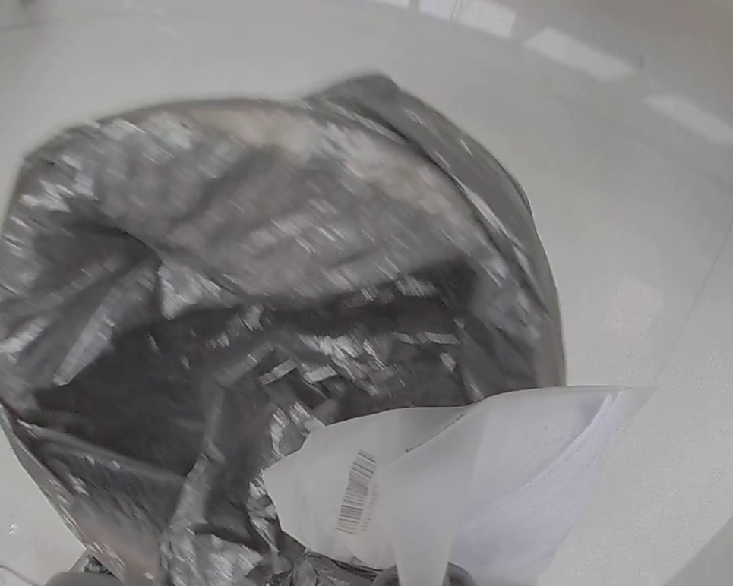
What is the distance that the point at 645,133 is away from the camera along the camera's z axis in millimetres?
313

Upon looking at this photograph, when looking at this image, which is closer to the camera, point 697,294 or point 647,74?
point 647,74

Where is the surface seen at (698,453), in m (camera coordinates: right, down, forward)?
(0.526, 0.236, 0.456)

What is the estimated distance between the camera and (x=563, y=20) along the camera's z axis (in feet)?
0.94

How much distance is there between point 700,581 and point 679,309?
0.72 metres

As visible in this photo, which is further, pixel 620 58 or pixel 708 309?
pixel 708 309

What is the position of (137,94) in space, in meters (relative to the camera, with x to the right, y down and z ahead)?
(-0.202, -0.179, 0.314)

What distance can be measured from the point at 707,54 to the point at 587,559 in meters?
0.78

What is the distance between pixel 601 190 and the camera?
335mm

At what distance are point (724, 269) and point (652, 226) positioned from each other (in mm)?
129

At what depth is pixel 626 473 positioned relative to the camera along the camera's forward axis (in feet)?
1.53

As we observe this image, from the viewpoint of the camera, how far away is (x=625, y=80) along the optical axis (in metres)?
0.30

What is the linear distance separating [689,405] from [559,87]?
0.45 metres

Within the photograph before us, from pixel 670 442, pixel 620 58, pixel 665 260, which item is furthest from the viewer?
pixel 670 442

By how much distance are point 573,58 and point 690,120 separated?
14.0 cm

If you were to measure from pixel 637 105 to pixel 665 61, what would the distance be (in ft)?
0.18

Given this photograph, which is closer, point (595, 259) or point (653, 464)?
point (595, 259)

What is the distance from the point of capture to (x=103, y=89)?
31.0 cm

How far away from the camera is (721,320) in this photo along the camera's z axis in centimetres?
37.7

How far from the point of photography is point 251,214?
0.10 metres

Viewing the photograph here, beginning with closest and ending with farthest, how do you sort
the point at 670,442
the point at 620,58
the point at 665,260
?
the point at 620,58, the point at 665,260, the point at 670,442

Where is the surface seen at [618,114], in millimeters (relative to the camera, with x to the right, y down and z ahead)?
(224, -173, 310)

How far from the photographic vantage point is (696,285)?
0.36 m
